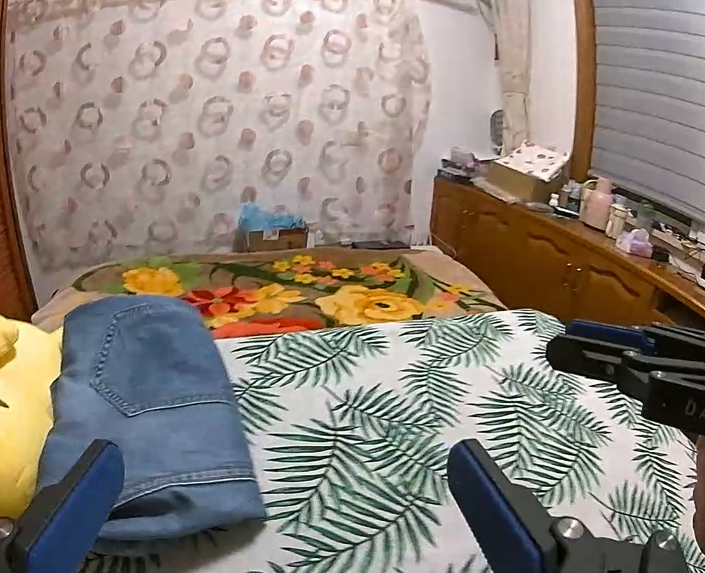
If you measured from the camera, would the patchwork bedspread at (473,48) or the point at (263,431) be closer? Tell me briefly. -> I can't spot any patchwork bedspread.
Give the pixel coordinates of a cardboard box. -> (272,235)
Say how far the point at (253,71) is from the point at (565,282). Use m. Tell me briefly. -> A string stretched from the point at (253,71) to the point at (565,282) would measure 1.67 m.
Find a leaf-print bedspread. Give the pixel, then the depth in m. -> (423,451), 0.31 m
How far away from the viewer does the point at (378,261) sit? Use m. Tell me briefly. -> In camera coordinates, the point at (378,261) has a depth of 1.46 m.
